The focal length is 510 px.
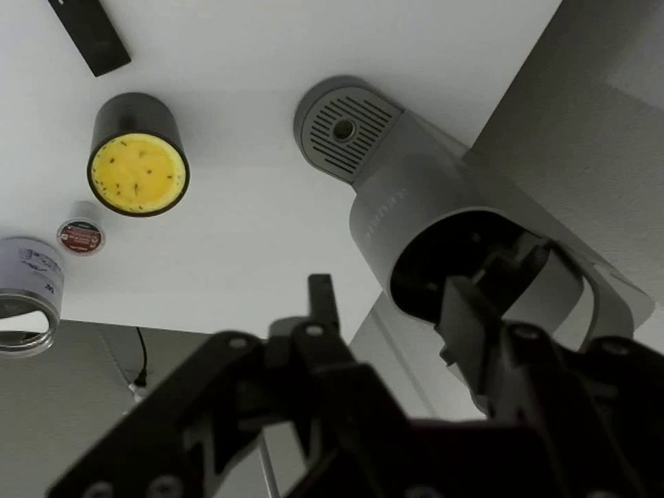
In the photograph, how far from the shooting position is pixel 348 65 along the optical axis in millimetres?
562

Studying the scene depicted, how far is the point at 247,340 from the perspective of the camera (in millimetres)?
119

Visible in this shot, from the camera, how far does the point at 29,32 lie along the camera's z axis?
44.9 cm

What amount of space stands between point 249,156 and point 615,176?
20.05 inches

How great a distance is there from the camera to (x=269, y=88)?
1.803 ft

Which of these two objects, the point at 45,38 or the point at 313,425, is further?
the point at 45,38

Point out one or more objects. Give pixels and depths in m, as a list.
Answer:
- lidded mug (23, 277): 0.514 m
- yellow-topped dark can (137, 162): 0.454 m
- small pod (81, 235): 0.537 m

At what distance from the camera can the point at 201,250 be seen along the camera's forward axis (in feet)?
2.142

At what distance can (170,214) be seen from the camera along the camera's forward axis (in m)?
0.605

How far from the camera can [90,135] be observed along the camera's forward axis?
0.521 m

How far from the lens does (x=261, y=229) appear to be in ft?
2.169

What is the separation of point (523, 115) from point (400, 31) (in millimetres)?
397

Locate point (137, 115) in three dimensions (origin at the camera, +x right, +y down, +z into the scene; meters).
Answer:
(-0.179, -0.123, 0.459)

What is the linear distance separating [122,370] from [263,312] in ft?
1.599

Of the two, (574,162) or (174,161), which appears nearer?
(174,161)

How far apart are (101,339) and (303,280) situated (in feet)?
1.984

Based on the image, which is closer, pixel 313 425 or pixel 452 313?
pixel 313 425

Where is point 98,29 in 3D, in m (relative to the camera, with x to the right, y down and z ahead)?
(-0.214, -0.201, 0.455)
